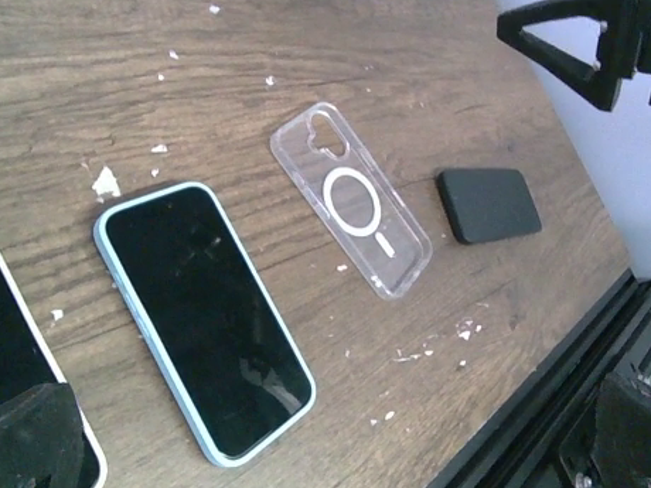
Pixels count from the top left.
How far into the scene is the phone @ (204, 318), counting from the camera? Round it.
About 0.31 m
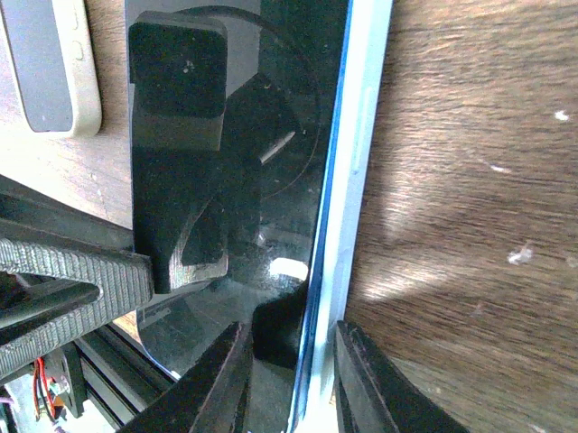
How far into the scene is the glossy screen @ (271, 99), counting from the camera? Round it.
About 0.08 m
